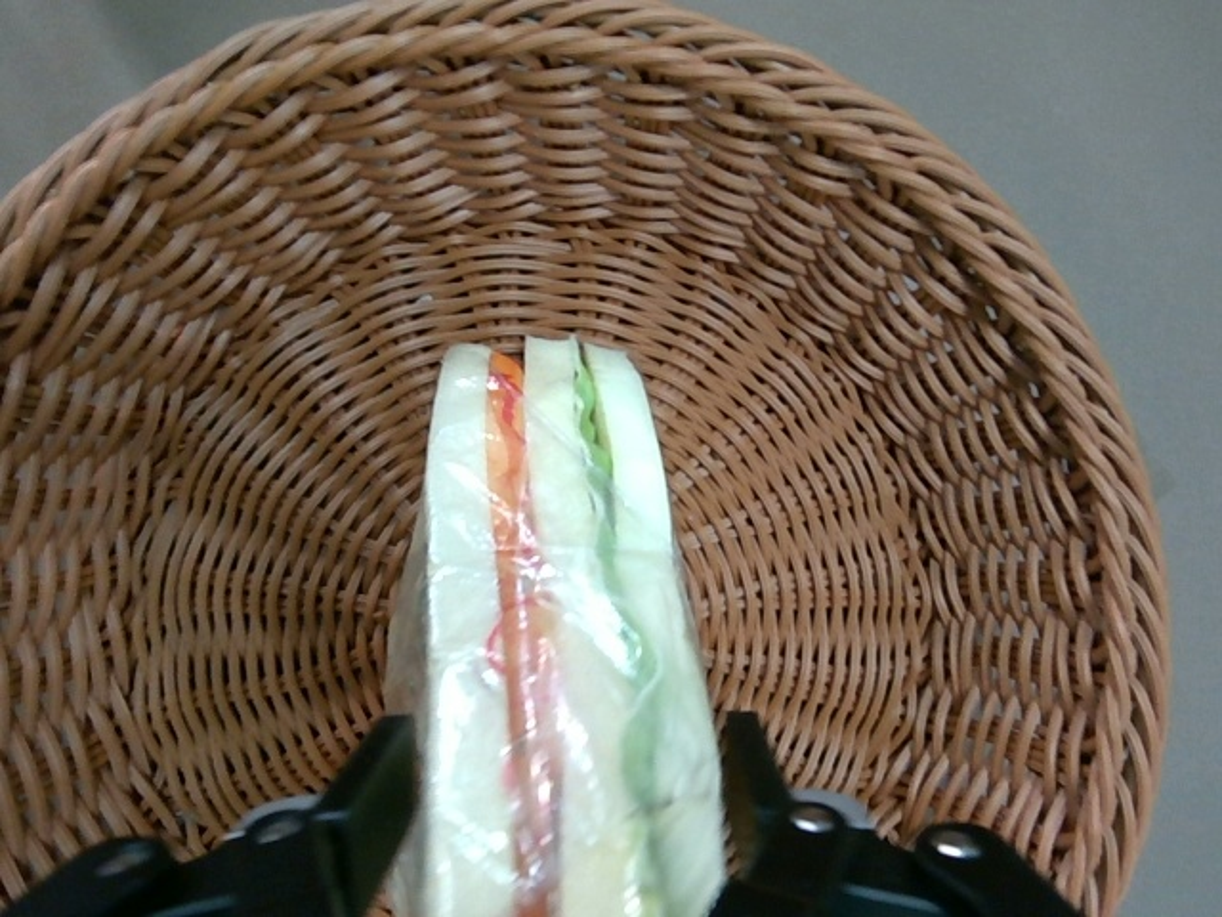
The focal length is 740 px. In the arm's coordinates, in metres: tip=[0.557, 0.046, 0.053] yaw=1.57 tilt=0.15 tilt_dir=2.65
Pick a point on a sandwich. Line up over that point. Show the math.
Sandwich: at (550, 669)
Going straight down, the gripper lands at: (561, 706)
Error right in the picture ~ -0.002 m
Error up in the picture ~ 0.020 m
Picture right, in the arm's axes = (cos(yaw), sin(yaw)) = (cos(1.57), sin(1.57)) = (0.001, 1.000)
Picture up, in the arm's axes = (-sin(yaw), cos(yaw)) = (-1.000, 0.001)
Move = error right * picture right + error up * picture up = -0.002 * (0.001, 1.000) + 0.020 * (-1.000, 0.001) = (-0.020, -0.002) m
Goal = tip + move = (0.557, 0.046) + (-0.020, -0.002) = (0.537, 0.044) m
Length of the move = sqrt((-0.020)**2 + (-0.002)**2) = 0.02010 m
Lined up before moving (within 0.02 m)? 0.02010 >= 0.02, so no
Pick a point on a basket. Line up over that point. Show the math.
Basket: at (915, 480)
Going straight down, the gripper lands at: (561, 706)
Error right in the picture ~ 0.100 m
Error up in the picture ~ 0.047 m
Picture right, in the arm's axes = (cos(yaw), sin(yaw)) = (cos(1.57), sin(1.57)) = (0.001, 1.000)
Picture up, in the arm's axes = (-sin(yaw), cos(yaw)) = (-1.000, 0.001)
Move = error right * picture right + error up * picture up = 0.100 * (0.001, 1.000) + 0.047 * (-1.000, 0.001) = (-0.047, 0.100) m
Goal = tip + move = (0.557, 0.046) + (-0.047, 0.100) = (0.510, 0.146) m
Length of the move = sqrt((-0.047)**2 + 0.100**2) = 0.110 m
Lined up before moving (within 0.02 m)? 0.110 >= 0.02, so no
